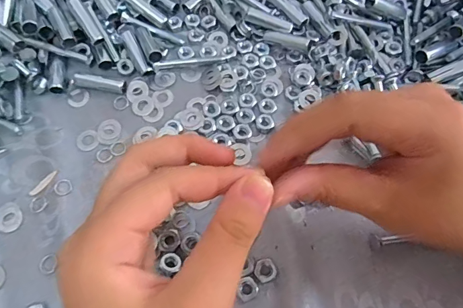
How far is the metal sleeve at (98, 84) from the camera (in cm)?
30.2
